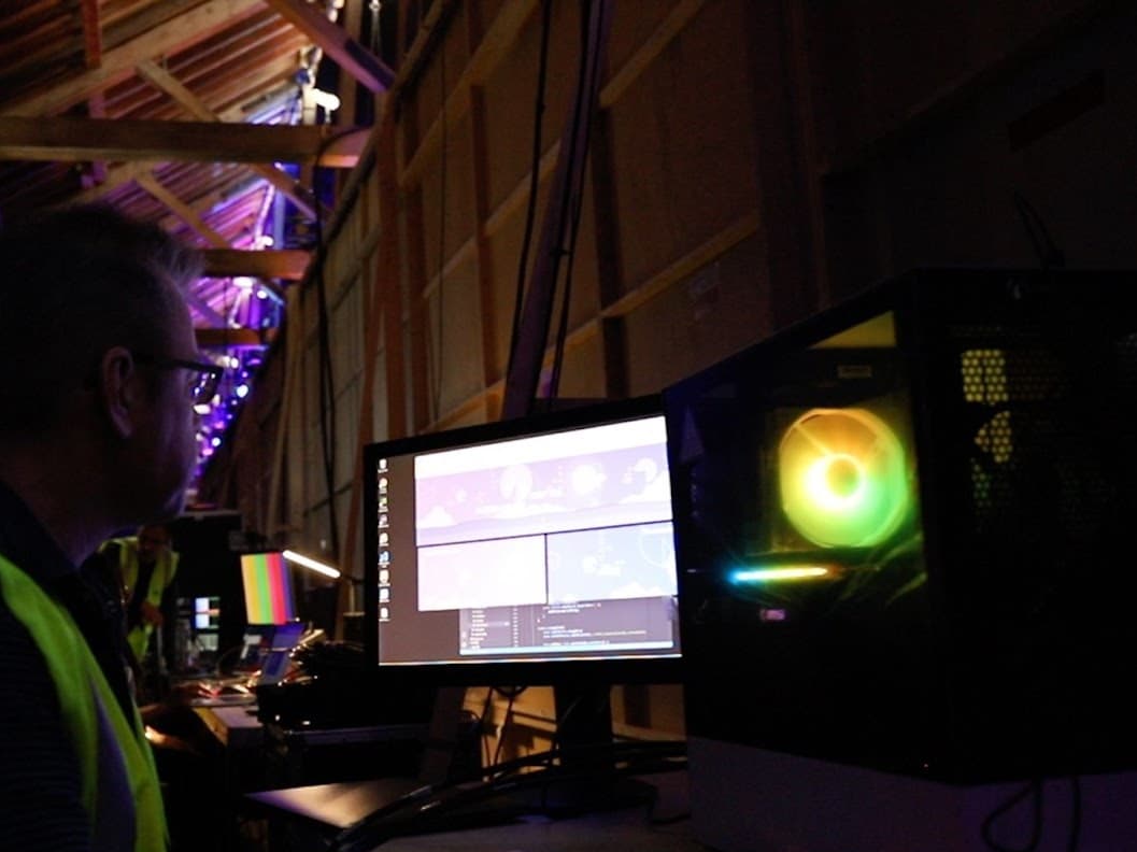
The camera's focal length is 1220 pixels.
In this image, the depth of the monitor stand at 588,755 is roughly one hundred eighty-three centimetres.
Out of the computer monitor at 526,554 and the spot at pixel 1035,676, closest to the camera is the spot at pixel 1035,676.
Between the monitor stand at 588,755 and the computer monitor at 526,554, the distance is thirty-three centimetres.
